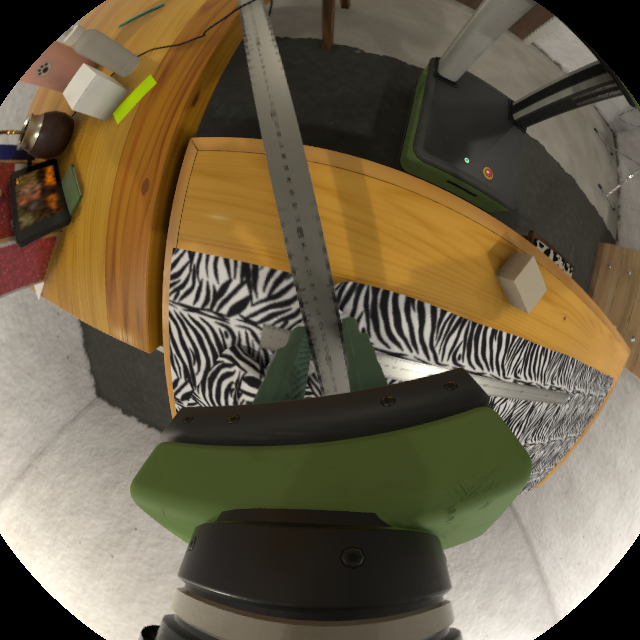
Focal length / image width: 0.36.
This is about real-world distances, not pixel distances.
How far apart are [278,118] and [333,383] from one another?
219mm

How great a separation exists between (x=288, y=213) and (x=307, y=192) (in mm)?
20

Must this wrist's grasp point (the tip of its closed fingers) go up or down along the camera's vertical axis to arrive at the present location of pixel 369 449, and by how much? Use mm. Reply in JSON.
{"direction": "down", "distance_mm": 18}

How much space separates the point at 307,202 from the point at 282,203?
0.69 inches

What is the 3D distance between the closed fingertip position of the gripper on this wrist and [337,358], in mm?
21

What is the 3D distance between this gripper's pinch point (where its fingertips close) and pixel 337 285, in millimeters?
54

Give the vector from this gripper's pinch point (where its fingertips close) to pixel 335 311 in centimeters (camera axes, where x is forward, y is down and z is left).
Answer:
(-1.3, -1.9, -0.7)

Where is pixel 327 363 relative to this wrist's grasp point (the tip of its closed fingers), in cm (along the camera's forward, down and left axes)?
(0.1, 2.3, -0.1)

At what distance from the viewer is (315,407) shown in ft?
0.227

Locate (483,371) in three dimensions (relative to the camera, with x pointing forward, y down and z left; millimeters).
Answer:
(250, 69, -217)

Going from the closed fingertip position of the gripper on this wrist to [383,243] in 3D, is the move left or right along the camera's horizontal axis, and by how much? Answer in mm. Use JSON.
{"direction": "right", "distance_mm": 56}

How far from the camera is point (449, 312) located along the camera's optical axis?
226 millimetres

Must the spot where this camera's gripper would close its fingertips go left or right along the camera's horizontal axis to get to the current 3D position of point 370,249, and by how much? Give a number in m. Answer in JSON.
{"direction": "right", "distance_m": 0.043}

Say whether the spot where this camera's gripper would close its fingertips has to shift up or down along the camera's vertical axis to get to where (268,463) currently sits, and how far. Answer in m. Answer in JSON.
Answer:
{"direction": "down", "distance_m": 0.023}

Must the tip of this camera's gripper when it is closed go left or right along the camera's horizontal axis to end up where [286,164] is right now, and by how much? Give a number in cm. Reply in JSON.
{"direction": "left", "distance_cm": 2.9}

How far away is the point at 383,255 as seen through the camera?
21.1cm

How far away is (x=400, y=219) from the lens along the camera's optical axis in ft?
0.650

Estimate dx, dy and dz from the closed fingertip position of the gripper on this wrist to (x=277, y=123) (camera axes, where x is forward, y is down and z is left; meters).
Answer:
(-0.059, -0.158, 0.036)

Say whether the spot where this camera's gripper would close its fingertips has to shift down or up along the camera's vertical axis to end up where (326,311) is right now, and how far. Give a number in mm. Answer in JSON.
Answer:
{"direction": "up", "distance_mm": 19}

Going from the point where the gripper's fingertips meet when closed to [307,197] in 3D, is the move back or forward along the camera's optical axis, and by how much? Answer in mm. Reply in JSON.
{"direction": "back", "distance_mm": 39}
